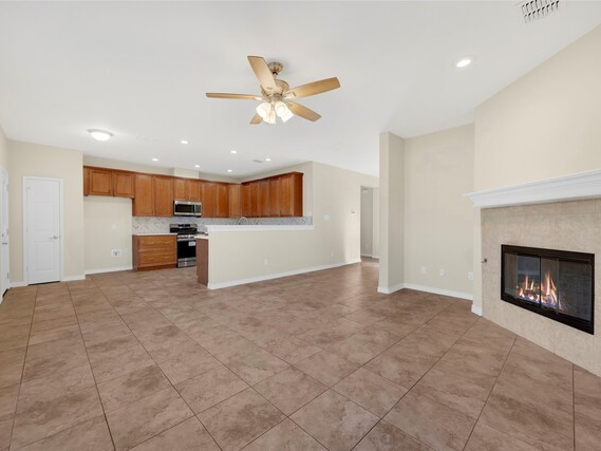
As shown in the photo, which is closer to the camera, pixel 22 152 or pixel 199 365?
pixel 199 365

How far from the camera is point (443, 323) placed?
3083 mm

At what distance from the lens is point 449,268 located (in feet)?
13.9

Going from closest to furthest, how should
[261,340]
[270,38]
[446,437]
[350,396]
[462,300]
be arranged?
[446,437] < [350,396] < [270,38] < [261,340] < [462,300]

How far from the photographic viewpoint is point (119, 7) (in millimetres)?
1820

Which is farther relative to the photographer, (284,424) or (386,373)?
(386,373)

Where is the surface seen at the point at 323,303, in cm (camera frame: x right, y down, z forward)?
(34, 117, 383)

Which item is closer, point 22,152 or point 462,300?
point 462,300

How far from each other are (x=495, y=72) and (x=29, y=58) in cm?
457

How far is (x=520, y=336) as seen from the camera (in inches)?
109

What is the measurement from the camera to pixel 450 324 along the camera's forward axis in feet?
10.0

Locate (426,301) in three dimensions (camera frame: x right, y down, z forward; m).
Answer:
(1.92, 1.16, 3.93)

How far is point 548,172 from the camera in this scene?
249 centimetres

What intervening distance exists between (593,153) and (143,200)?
7.75 m

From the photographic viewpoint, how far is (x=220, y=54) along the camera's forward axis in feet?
7.62

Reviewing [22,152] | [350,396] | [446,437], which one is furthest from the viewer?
[22,152]

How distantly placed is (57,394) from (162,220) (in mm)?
5883

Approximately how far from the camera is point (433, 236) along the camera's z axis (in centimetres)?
438

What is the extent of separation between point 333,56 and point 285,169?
4850 millimetres

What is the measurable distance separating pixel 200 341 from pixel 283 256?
3.31 m

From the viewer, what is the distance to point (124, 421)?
5.05ft

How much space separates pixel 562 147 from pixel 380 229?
2.47 metres

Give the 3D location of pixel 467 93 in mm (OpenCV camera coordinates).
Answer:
(1969, -1564, 3046)
